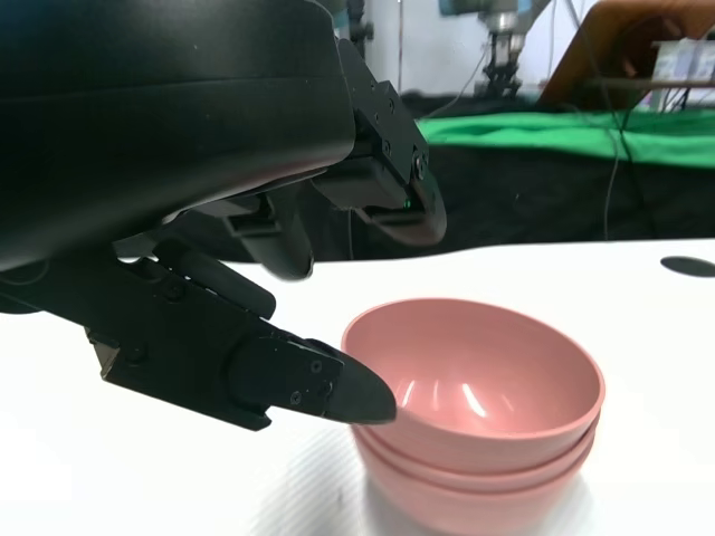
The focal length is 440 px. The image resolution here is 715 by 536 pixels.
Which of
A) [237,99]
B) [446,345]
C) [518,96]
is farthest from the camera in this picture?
[518,96]

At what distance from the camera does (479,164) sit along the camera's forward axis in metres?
0.783

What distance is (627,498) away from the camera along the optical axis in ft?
0.743

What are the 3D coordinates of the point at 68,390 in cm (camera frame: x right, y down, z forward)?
(-21.3, 8.9, 31.7)

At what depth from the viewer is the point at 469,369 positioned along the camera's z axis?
0.272 metres

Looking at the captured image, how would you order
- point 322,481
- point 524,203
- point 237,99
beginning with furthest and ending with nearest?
point 524,203 → point 322,481 → point 237,99

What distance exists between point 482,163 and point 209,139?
776 mm

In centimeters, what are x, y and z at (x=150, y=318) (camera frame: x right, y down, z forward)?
(-4.0, 1.0, 8.3)

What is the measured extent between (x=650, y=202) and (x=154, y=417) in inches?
33.98

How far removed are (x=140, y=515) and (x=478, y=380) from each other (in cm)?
19.8

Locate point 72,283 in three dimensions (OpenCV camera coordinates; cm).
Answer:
(-4.9, 0.3, 7.4)

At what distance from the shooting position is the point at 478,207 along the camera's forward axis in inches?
31.77

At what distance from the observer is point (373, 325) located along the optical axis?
25.5 centimetres

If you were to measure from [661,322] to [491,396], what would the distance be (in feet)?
0.737

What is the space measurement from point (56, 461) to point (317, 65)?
290 millimetres

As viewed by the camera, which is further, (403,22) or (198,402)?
(403,22)

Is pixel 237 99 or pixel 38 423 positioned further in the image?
pixel 38 423

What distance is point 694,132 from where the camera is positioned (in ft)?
2.645

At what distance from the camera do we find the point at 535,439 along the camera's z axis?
15.4cm

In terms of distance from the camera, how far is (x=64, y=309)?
7.3cm

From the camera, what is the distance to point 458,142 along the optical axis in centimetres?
77.6

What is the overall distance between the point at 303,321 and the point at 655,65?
2.945 feet
